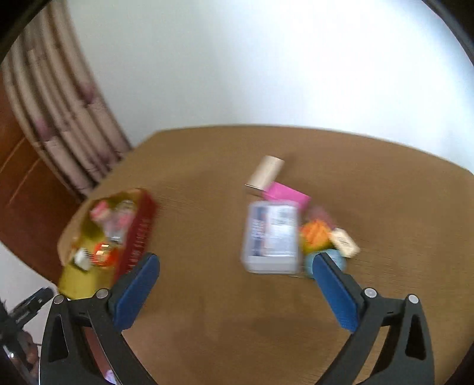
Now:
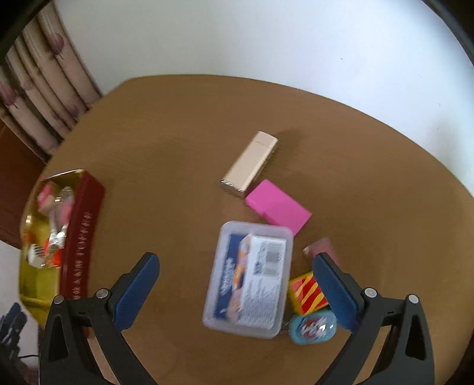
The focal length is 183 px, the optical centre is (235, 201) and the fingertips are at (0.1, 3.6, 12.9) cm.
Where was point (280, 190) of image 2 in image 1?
[287, 187]
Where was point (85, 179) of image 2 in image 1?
[141, 193]
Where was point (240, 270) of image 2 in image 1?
[264, 225]
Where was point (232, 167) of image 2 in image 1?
[251, 177]
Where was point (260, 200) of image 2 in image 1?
[274, 192]
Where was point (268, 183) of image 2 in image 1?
[278, 184]
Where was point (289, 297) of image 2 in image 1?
[301, 243]
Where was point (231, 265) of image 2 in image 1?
[257, 223]
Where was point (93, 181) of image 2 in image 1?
[147, 195]
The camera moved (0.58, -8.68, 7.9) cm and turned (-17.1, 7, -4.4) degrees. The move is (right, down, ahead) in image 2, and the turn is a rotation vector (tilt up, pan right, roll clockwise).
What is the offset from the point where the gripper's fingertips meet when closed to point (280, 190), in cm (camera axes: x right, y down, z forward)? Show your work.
Same point in image 1: (287, 187)
Lens distortion: small
Without the rotation = (287, 187) rotated by (17.1, -7, 4.4) degrees = (269, 134)
Shift in y = 134 - 190 = -56 px
Pixels from centre = 134 - 201 = -67 px
Depth = (focal length · move down - pixels from centre · move ahead) / shift = (183 · (-8.68) - (-67) · 7.9) / (-56) = (-1588.44 - (-529.3)) / (-56) = -1059.14 / (-56) = 18.9 cm
Right of the camera ≈ 4.8 cm
Down from the camera ≈ -1.1 cm
From the fingertips = (right, down, depth) - fingertips = (4.8, -1.1, 18.9) - (0.1, 3.6, 12.9) = (4.7, -4.7, 6.0) cm
Would the fingertips close on that exact spot? no
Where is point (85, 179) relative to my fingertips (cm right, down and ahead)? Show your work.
Same point in image 1: (141, 193)
Lens distortion: too large to triangulate
Depth by eye ≈ 18.2 cm
Right of the camera ≈ -20.1 cm
Down from the camera ≈ -2.9 cm
From the fingertips = (right, down, depth) - fingertips = (-20.1, -2.9, 18.2) - (0.1, 3.6, 12.9) = (-20.2, -6.5, 5.3) cm
Would the fingertips close on that exact spot? no
